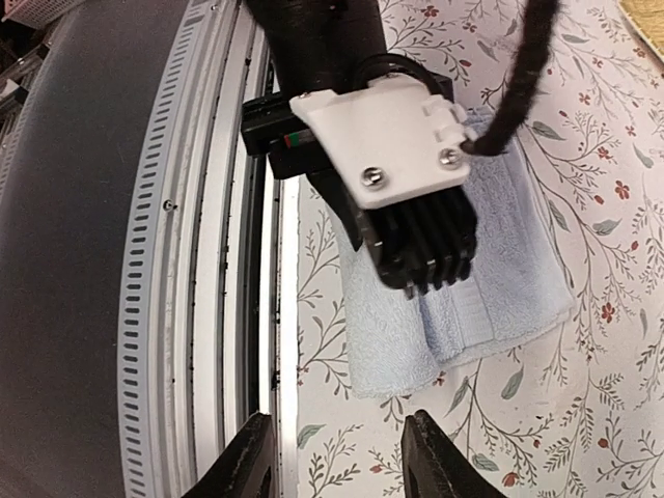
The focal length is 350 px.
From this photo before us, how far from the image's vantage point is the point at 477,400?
0.216 meters

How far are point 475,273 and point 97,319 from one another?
340 millimetres

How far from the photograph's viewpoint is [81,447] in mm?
260

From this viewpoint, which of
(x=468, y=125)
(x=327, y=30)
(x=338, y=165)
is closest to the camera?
(x=338, y=165)

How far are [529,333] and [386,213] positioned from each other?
0.606 ft

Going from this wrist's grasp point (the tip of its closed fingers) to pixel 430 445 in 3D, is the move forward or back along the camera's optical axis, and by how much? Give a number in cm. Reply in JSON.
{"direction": "back", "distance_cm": 2.1}

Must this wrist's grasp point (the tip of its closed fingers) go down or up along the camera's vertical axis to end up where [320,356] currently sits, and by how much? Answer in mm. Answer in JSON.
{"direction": "down", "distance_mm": 26}

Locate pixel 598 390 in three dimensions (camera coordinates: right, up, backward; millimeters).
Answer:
(196, -107, -197)

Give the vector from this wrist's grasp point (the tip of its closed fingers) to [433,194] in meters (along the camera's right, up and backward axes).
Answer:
(0.028, 0.068, -0.009)

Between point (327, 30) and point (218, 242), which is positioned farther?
point (218, 242)

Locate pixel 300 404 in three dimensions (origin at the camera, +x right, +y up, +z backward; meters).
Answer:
(-0.024, -0.114, -0.239)

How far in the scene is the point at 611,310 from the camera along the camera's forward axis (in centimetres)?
20.8

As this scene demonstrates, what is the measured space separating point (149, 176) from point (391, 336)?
0.900 ft

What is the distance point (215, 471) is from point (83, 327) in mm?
324

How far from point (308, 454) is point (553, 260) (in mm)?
230

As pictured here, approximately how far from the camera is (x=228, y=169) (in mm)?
298

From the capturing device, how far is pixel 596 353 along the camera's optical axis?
204 millimetres

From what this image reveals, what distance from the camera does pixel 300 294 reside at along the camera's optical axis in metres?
0.258

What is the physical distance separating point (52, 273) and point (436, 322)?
404 millimetres

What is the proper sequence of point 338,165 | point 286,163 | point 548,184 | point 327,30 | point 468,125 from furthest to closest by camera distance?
point 468,125
point 548,184
point 286,163
point 327,30
point 338,165

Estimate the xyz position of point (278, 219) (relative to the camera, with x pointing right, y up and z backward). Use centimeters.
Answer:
(-4.6, 2.3, -29.4)

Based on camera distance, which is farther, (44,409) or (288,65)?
(44,409)

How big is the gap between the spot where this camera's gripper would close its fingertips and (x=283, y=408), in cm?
16.5

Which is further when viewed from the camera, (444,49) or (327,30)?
(444,49)

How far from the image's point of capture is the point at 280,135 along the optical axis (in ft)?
0.482

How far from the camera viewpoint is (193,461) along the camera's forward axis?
240mm

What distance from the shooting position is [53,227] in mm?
334
